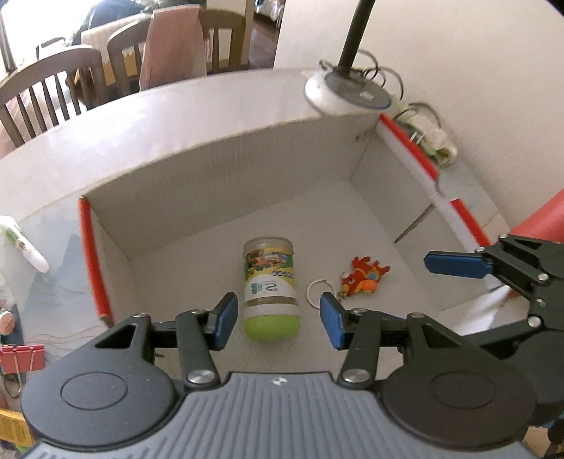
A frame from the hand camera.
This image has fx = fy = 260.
Is the point at (52, 249) less than 0.34 m away from where the picture was taken? Yes or no?
yes
What's the z-distance of the point at (288, 377) from the camera? Answer in a sentence.
Judging by eye, the point at (288, 377) is 0.063 m from the camera.
Tell me which of the point at (339, 343) and the point at (400, 88) is more distant from the lens. Answer in a sentence.
Looking at the point at (339, 343) and the point at (400, 88), the one further back is the point at (400, 88).
What's the depth to the point at (170, 38)? Answer in a sentence.
In camera coordinates, the point at (170, 38) has a depth of 0.581 m.
Tell me the distance from the viewpoint to the point at (261, 321). Answer in a sentence.
The camera sees the point at (261, 321) at a depth of 0.184 m.
Where along the depth axis is the point at (275, 320), counting from the camera? Answer in a sentence.
The point at (275, 320) sits 0.185 m from the camera.
